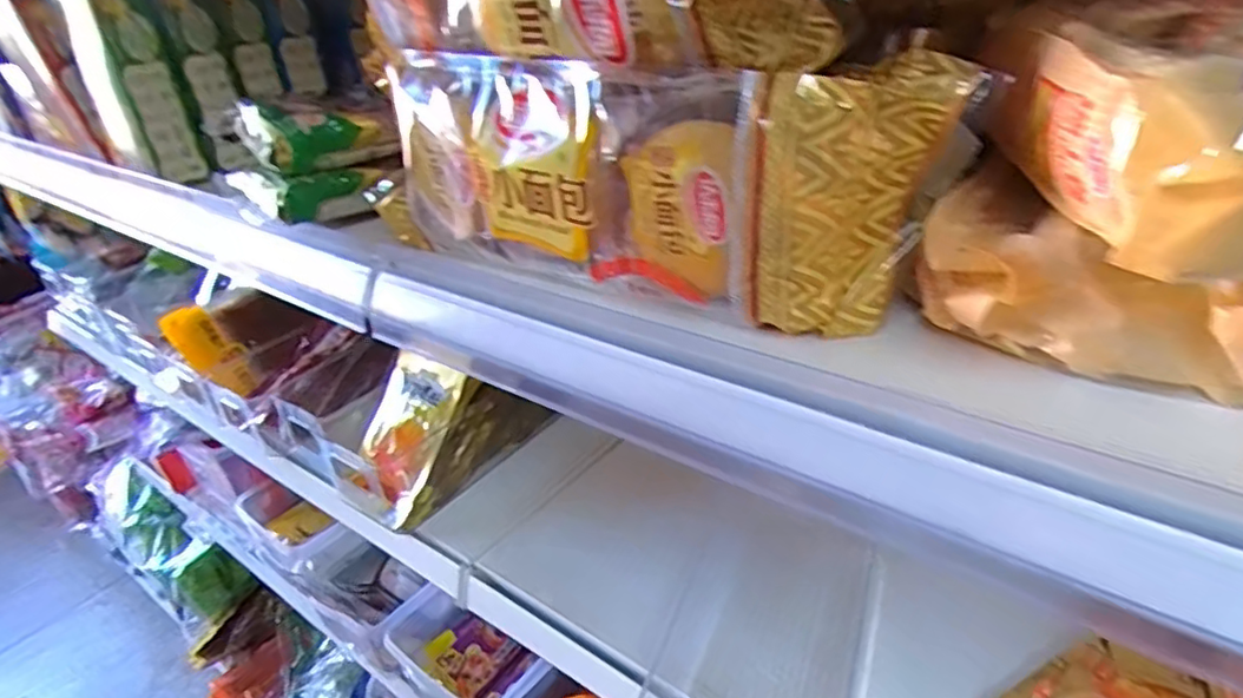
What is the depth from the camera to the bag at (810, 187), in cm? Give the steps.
Edge pixels: (589, 197), (930, 197)
Real size across the line of sight ~ 13.9 cm
Apparent size = 930 - 589 = 341 px
Focal length ~ 730 px
Distance from the camera = focal length * real size / apparent size = 730 * 13.9 / 341 = 29.8 cm
